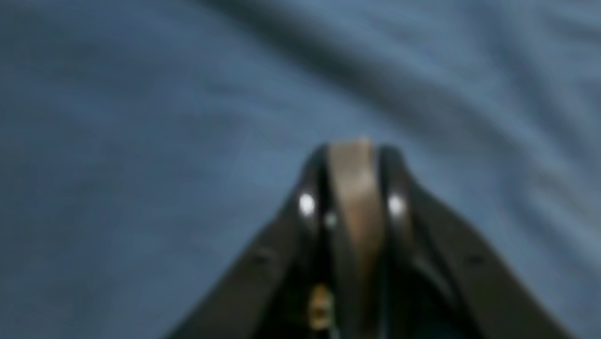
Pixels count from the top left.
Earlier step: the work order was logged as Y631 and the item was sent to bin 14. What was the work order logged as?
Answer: Y631
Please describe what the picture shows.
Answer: A blurry close-up shows a dark gripper with a tan strip in front of wrinkled blue fabric.
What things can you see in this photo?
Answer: A blue cloth and a dark gripper with a tan strip down its middle.
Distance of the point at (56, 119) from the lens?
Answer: 0.185m
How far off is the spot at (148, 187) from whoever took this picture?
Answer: 0.183m
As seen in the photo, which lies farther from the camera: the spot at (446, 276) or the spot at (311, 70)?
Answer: The spot at (311, 70)
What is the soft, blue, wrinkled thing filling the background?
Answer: It looks like a piece of blue fabric.
